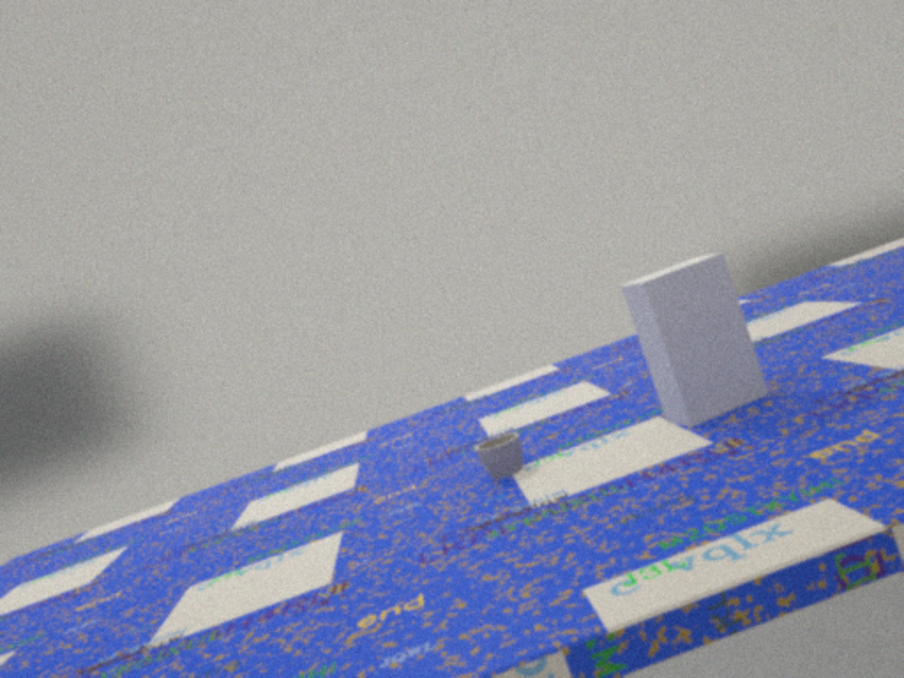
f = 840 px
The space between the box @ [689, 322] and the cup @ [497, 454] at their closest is 14.8cm.
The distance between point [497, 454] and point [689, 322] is 23.2cm.
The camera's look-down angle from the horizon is 4 deg.
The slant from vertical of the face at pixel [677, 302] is 0 deg.
